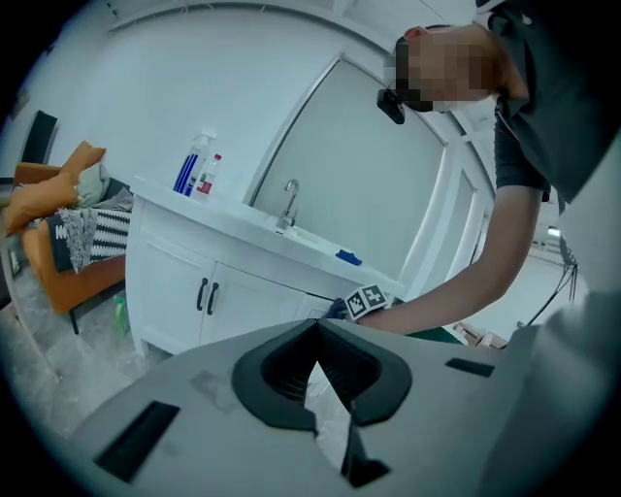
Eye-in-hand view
<question>What distance separates the point at x=376, y=223 from the camera?</question>
<answer>Approximately 119 cm.</answer>
<question>what is distance between the point at x=366, y=148 and the point at x=299, y=206</question>
<answer>Around 74 cm.</answer>
<question>camera to the point at x=276, y=182 distance pls</question>
<answer>The point at x=276, y=182 sits about 96 cm away.</answer>
<question>Distance between the point at x=376, y=223 and the point at x=382, y=160 please</question>
<answer>Around 55 cm.</answer>
<question>The point at x=241, y=209 vs the point at x=299, y=206: is the first one farther from the camera? Reply YES or NO.</question>
<answer>NO</answer>
<question>What's the length of the vector from the point at x=376, y=162 to the point at x=241, y=209?</question>
<answer>111 cm or so.</answer>
<question>If I'm looking through this camera, how far away is the point at x=382, y=160?</question>
<answer>108 cm, roughly.</answer>
